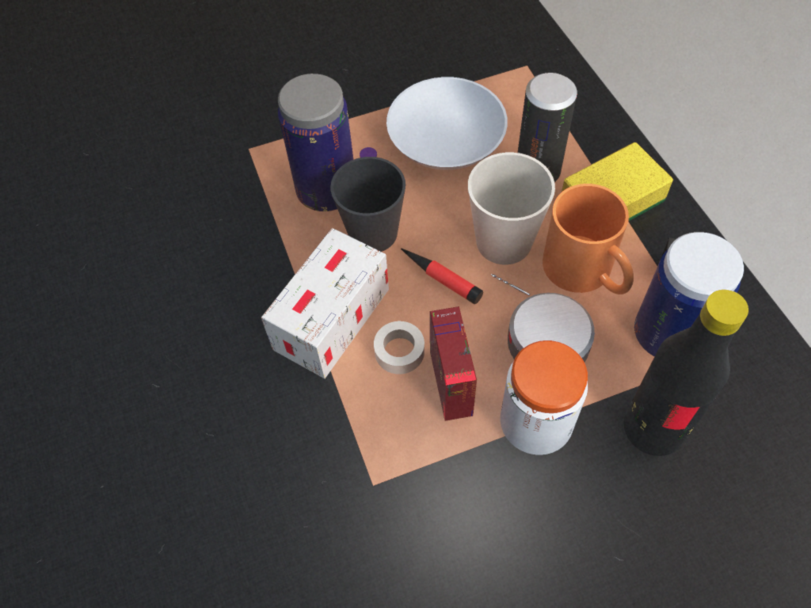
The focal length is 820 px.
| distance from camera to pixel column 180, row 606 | 73.1 centimeters |
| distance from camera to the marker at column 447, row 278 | 87.9 centimeters |
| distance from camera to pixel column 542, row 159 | 91.2 centimeters |
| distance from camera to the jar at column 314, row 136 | 83.5 centimeters |
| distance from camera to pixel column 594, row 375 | 83.4 centimeters |
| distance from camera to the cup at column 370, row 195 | 91.9 centimeters |
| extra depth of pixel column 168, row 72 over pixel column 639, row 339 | 23.3 centimeters |
